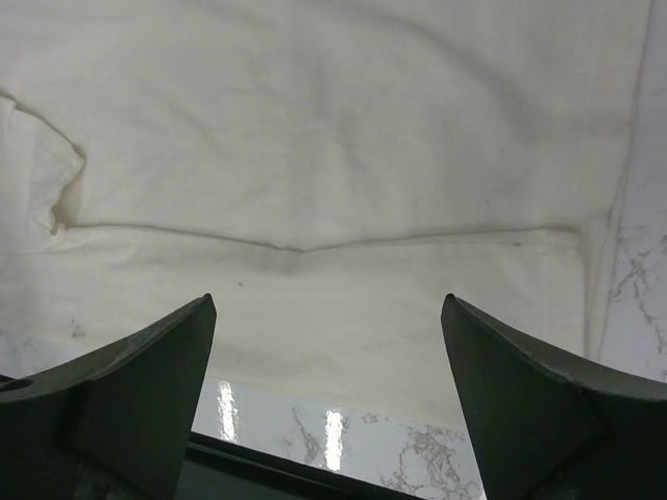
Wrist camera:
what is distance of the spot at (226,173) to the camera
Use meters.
0.297 m, roughly.
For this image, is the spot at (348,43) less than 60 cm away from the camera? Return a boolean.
true
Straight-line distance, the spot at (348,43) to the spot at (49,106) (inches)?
Just about 10.5 in.
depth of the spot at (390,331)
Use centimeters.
Its depth is about 28.3 cm.
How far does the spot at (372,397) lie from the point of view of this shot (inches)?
The depth is 11.9 in.
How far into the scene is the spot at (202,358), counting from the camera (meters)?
I'd estimate 0.138 m.
